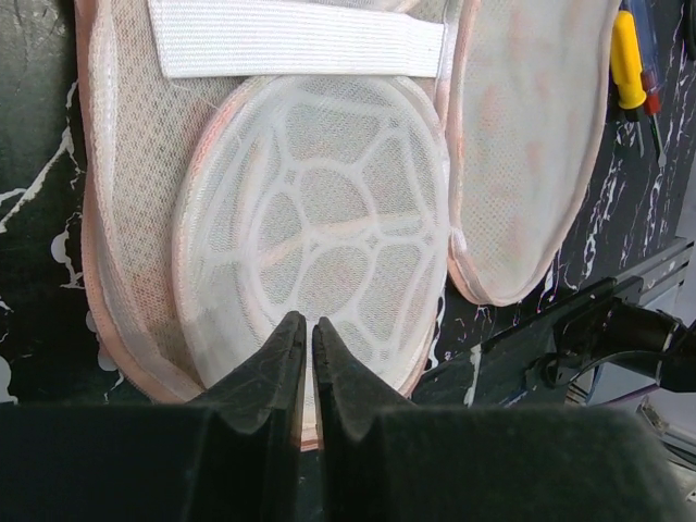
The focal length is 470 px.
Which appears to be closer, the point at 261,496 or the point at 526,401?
the point at 261,496

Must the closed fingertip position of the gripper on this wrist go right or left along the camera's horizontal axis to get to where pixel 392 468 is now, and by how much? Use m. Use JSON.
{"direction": "right", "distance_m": 0.016}

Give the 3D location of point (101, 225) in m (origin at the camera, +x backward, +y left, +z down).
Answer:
(-0.120, 0.066, -0.009)

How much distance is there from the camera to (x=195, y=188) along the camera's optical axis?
13.7 centimetres

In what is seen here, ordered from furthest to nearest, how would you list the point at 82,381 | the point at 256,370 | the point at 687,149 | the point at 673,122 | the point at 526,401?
the point at 687,149
the point at 673,122
the point at 526,401
the point at 82,381
the point at 256,370

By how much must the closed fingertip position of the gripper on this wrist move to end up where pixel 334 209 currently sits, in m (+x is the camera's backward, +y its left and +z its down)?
(-0.055, -0.007, -0.041)

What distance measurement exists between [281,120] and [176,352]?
88mm

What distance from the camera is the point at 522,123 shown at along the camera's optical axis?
296 millimetres

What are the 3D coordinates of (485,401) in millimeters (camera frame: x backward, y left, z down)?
(-373, -106, 110)

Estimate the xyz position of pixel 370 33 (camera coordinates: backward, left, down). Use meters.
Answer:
(-0.176, -0.008, -0.085)

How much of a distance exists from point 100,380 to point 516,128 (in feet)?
0.858

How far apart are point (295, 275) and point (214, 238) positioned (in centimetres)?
4.8

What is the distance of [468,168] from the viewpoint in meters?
0.268

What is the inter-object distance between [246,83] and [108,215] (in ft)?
0.198

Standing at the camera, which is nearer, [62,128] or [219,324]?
[62,128]

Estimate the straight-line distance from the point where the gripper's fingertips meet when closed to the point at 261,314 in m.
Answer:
0.041

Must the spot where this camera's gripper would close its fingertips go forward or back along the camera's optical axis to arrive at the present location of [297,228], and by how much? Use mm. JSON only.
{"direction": "forward", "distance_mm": 44}

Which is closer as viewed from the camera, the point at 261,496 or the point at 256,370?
the point at 261,496

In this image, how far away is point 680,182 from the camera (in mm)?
586

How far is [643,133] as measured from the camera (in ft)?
1.509

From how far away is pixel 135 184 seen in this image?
0.131 metres

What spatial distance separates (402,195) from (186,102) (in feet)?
0.373

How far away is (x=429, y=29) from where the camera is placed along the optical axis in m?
0.204

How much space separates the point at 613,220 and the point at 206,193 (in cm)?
43.7

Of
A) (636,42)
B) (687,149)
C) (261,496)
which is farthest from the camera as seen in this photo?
(687,149)

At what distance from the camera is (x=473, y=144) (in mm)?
269

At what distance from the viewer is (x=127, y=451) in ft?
0.099
